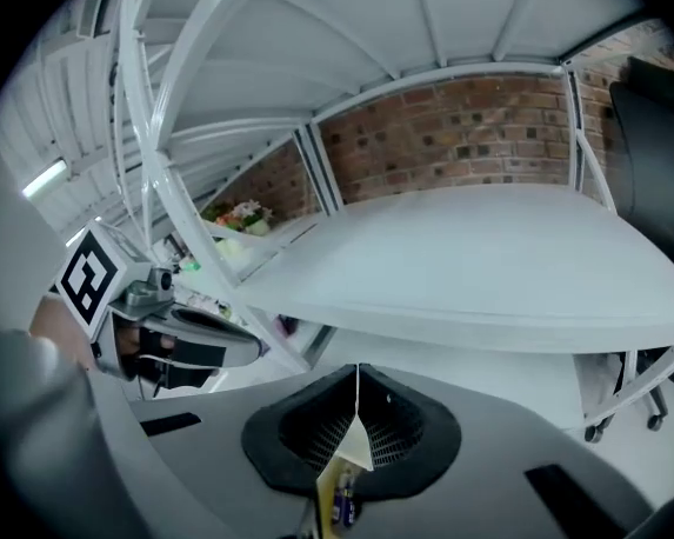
What's the distance to the spot at pixel [492, 214] from the camera position? Answer in centimetres. Digits only.
29.4
Find the depth of the spot at pixel [386, 348]. Answer in centimetres. Digits only.
59.6
Depth of the spot at pixel [229, 145] from the viewer? Answer in centimetres. Digits only.
54.3
How much distance separates the camera from the spot at pixel [337, 273]? Answer in centimetres. Digits only.
31.6
Range to the spot at pixel [231, 340]? Answer in centimetres. Digits only.
13.1
Report the depth value at the spot at pixel [452, 184]. Answer in centimetres. Digits only.
57.9
Please report the distance between the lens and the spot at pixel [514, 227]. Answer in centimetres. Digits only.
23.1
